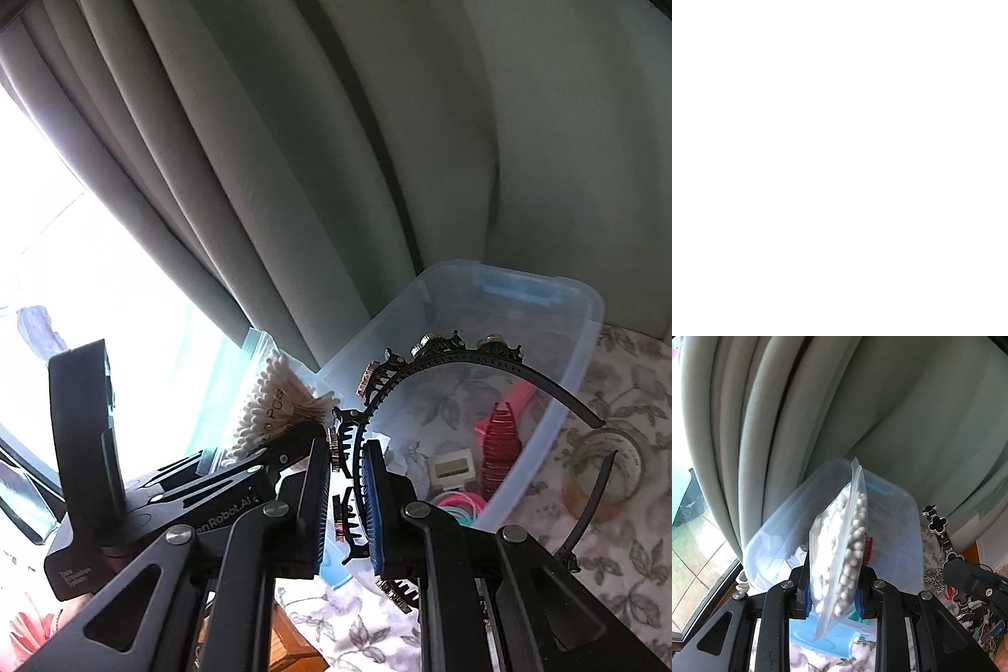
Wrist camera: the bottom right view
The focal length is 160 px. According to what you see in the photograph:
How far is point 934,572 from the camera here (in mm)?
377

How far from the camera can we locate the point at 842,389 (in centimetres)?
28.5

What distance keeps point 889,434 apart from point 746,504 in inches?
14.16

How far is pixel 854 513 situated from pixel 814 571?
3.8 cm

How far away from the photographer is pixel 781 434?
0.151 m

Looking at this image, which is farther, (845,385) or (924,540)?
(924,540)

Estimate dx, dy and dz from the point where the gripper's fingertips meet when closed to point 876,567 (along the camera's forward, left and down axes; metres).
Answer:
(0.166, -0.083, 0.084)

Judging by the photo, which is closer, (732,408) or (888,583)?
(888,583)

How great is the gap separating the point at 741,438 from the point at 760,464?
0.039 metres

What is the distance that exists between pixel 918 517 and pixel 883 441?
0.221m

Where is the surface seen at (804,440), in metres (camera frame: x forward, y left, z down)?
(0.177, 0.043, -0.078)

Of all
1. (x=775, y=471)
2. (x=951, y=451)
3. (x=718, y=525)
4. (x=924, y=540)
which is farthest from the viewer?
(x=924, y=540)

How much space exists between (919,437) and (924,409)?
0.078 m

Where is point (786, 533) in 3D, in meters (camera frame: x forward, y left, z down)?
(0.193, 0.069, 0.037)

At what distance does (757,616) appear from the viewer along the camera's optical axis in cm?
5.7

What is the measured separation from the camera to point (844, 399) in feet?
0.991

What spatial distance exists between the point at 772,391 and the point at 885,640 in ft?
0.603

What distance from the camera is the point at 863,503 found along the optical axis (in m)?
0.091

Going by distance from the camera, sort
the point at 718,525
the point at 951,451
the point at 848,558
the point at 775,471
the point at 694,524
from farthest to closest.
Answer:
the point at 694,524, the point at 951,451, the point at 718,525, the point at 775,471, the point at 848,558

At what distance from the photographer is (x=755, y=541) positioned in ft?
0.461

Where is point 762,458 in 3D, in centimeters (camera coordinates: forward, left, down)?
(15.6, 8.5, -5.2)

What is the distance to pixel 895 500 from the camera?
0.348 m

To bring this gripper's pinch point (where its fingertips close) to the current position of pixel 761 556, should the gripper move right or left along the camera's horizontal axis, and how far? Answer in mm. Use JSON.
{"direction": "left", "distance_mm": 74}

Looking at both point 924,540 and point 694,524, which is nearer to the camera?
point 924,540

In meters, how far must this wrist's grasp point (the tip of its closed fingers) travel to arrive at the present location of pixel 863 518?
0.057

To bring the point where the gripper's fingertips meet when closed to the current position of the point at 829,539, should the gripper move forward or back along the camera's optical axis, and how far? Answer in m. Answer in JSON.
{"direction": "back", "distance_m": 0.045}

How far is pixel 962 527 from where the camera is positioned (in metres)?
0.501
